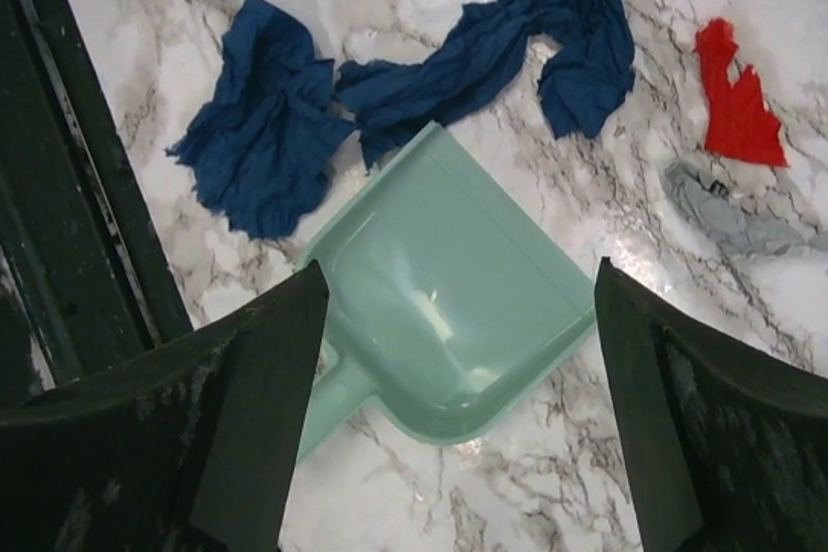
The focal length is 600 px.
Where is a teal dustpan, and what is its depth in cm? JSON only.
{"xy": [456, 302], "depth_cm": 33.8}
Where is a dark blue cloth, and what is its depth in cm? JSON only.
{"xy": [259, 145], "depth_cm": 33.9}
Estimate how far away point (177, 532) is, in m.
0.078
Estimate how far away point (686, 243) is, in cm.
32.6
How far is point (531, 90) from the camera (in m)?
0.331
